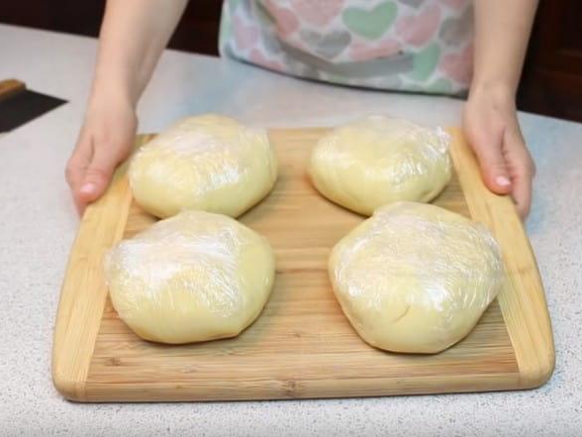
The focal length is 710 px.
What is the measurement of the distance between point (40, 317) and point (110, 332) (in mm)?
119

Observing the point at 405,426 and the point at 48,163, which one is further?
the point at 48,163

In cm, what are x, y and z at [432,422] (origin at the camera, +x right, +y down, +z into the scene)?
(13, 19, 65)

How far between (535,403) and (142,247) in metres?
0.41

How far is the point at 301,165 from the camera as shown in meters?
0.97

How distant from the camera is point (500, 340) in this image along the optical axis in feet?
2.28

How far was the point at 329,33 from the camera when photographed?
3.95ft

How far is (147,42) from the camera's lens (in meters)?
1.10

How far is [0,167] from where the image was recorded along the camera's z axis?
1073 mm

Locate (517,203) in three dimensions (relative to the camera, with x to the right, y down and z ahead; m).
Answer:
(0.28, -0.02, 0.88)

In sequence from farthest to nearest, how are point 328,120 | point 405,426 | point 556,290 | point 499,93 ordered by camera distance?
point 328,120
point 499,93
point 556,290
point 405,426

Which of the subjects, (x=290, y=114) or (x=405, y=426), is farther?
(x=290, y=114)

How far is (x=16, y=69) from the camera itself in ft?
4.47

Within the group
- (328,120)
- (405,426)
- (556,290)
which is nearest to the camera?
(405,426)

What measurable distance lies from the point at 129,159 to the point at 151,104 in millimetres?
269

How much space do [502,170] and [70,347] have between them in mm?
555

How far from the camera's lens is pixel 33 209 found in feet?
3.20

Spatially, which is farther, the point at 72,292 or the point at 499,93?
the point at 499,93

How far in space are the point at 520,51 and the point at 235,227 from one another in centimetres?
52

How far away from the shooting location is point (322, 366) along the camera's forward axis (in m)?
0.67

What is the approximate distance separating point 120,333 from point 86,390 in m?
0.07

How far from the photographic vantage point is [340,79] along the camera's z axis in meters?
1.25

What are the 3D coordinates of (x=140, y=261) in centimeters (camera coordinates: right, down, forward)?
(-15, 4, 72)
